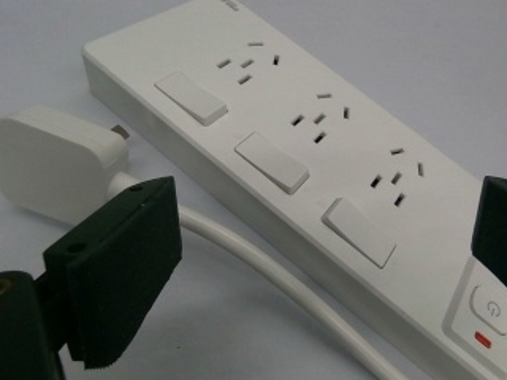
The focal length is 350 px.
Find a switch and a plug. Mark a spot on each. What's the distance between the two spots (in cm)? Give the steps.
Switch: pixel (200, 103), depth ≈ 14.1 cm
Plug: pixel (60, 157), depth ≈ 10.9 cm
Difference in the image plane ≈ 4.3 cm
Depth difference = 14.1 − 10.9 = 3.2 cm
Total distance = √(difference in the image plane² + depth difference²) = √(4.3² + 3.2²) = 5.4 cm
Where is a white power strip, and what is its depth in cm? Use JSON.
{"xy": [339, 186], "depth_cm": 14.3}
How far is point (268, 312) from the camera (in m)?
0.13
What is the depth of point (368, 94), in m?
0.22
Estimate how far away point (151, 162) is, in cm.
15.1
